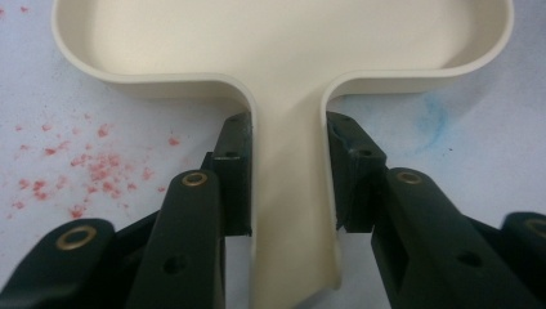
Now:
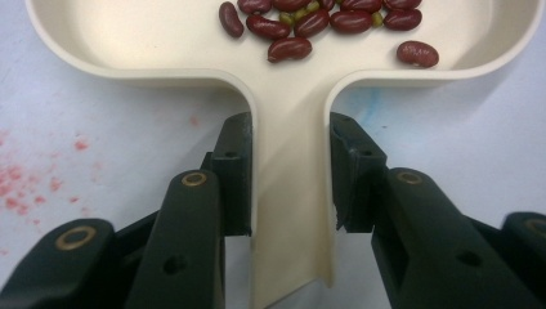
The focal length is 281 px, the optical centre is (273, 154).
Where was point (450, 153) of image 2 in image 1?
[514, 181]
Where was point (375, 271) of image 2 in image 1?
hidden
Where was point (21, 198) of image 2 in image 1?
[115, 183]
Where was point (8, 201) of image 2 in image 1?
[104, 184]
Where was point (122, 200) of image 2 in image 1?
hidden
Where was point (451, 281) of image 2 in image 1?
on the gripper
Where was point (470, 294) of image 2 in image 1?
on the gripper
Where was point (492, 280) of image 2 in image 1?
on the gripper
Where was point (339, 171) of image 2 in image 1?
on the gripper
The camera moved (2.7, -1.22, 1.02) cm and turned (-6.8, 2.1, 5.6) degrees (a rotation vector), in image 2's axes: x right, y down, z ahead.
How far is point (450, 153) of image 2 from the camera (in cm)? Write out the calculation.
Same point in image 1: (514, 181)
Lens distortion: small
Corrected for the turn = (514, 181) rotated by (6.8, -2.1, -5.6) degrees = (497, 125)
Shift in x = 497 - 450 = 47 px
Pixels from centre = 497 - 273 = 224 px
Depth = (focal length · move right - pixels from centre · move ahead) / shift = (281 · 2.7 - 224 · 1.02) / 47 = (758.7 - 228.48) / 47 = 530.22 / 47 = 11.3 cm
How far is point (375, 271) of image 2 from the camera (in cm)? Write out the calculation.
Same point in image 1: hidden, so can't triangulate
Depth by eye ≈ 10.7 cm
